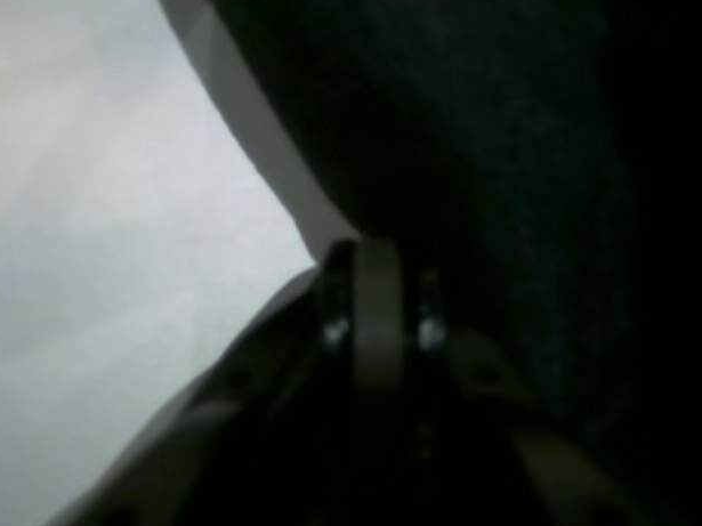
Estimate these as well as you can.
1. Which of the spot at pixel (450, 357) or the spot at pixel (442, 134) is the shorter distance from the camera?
The spot at pixel (450, 357)
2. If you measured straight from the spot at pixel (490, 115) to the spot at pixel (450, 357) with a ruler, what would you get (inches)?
2.1 inches
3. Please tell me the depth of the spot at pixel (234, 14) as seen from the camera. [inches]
4.5 inches
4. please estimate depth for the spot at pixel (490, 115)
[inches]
4.7 inches
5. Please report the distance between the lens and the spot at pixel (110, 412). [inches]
4.0 inches
